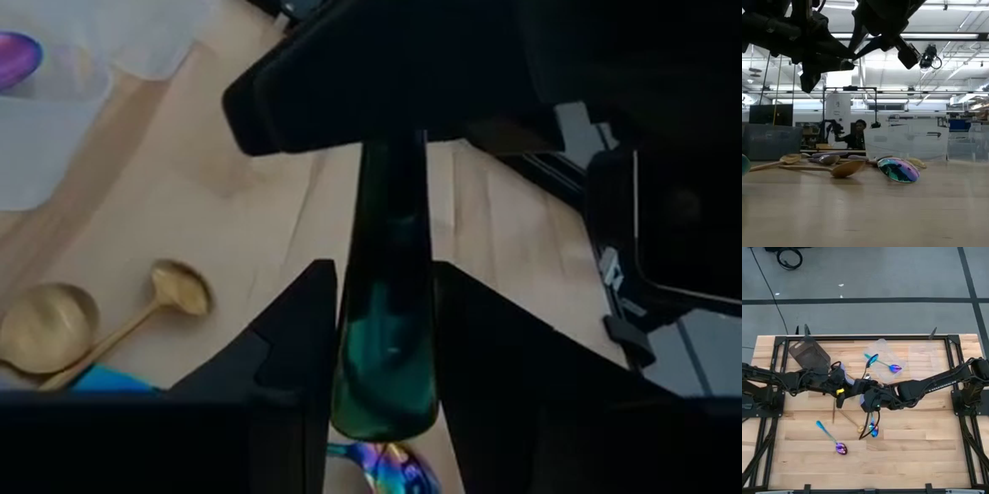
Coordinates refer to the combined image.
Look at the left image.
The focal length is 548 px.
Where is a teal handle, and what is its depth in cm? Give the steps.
Pixel: (383, 275)
Edges: (345, 287), (432, 287)
Span in pixels = 432 − 345 = 87 px
Physical span ≈ 1.5 cm
Distance from the camera = focal length × physical span / span in pixels = 548 × 1.5 / 87 = 9.4 cm
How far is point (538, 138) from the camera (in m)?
0.130
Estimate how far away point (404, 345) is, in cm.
8.9
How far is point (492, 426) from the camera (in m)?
0.072
